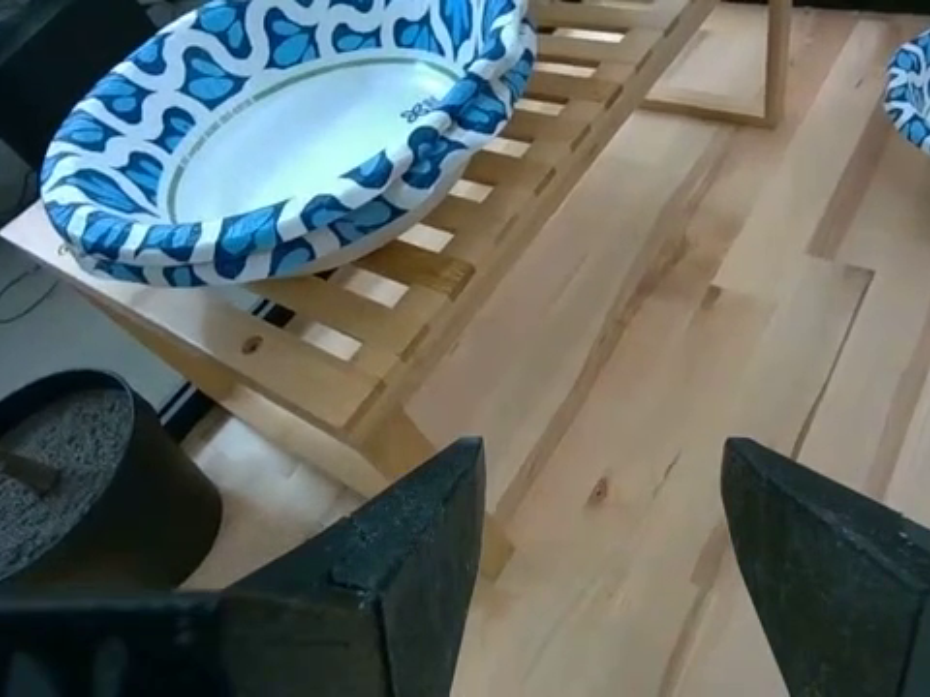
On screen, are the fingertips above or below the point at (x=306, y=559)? Above.
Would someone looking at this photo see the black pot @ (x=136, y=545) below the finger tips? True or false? True.
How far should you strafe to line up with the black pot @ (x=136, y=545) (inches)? 8.8 in left.
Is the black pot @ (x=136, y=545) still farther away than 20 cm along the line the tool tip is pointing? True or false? False.
